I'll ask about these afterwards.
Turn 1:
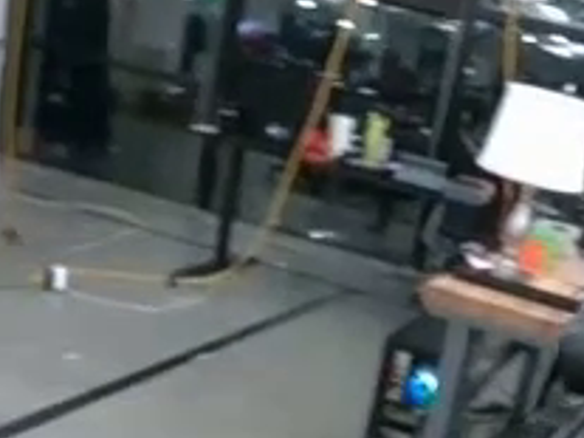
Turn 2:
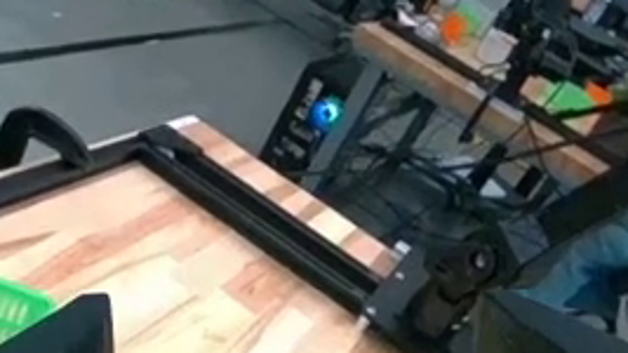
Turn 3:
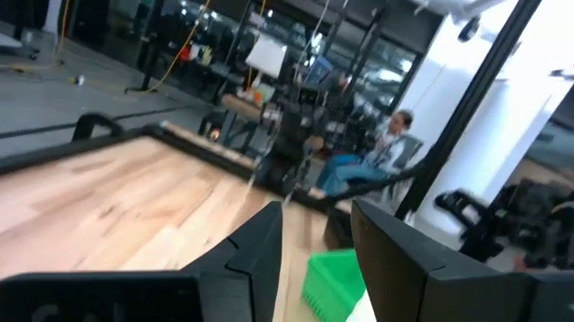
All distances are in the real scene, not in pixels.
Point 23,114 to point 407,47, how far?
Roughly 4.81 m.

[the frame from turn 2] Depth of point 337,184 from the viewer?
Depth: 3.05 m.

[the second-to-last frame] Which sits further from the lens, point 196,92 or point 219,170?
Point 196,92.

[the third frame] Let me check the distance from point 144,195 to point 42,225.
Looks like 0.17 m.

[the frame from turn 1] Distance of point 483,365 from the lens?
Around 2.78 m.

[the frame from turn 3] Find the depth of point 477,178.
About 4.10 m.

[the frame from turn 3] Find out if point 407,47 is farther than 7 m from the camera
no

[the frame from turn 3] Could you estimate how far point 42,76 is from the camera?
Somewhere near 3.37 m.

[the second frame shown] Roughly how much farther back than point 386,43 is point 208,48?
Point 208,48 is farther by 2.00 m.

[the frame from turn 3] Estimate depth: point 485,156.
4.07 m.

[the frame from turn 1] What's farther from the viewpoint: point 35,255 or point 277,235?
That would be point 277,235.

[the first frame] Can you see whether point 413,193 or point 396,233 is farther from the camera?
Point 396,233 is deeper.

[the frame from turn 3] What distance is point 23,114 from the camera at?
About 2.41 m from the camera.

